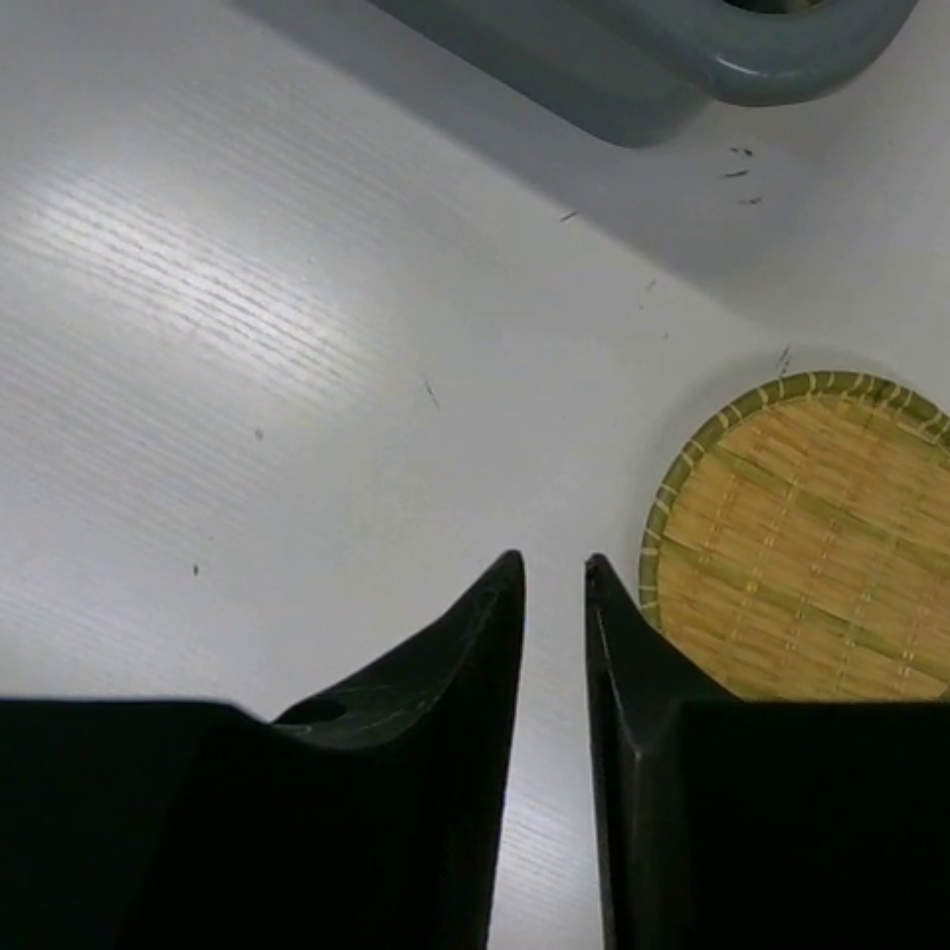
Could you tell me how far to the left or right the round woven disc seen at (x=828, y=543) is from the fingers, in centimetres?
Right 11.6 cm.
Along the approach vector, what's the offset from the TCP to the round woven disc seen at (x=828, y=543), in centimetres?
~12.1 cm.
